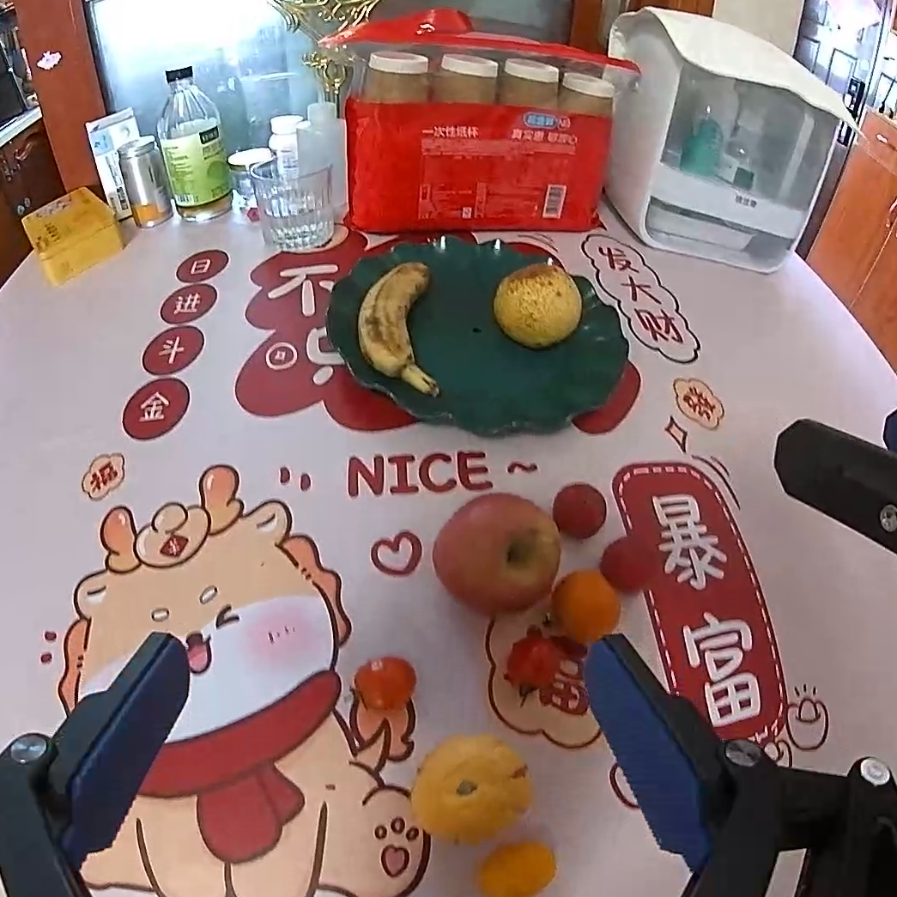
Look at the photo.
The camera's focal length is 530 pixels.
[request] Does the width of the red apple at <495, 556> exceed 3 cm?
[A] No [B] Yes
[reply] B
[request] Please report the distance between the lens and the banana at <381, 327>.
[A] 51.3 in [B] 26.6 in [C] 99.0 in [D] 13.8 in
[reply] D
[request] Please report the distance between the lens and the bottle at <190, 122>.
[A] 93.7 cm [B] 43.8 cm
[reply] B
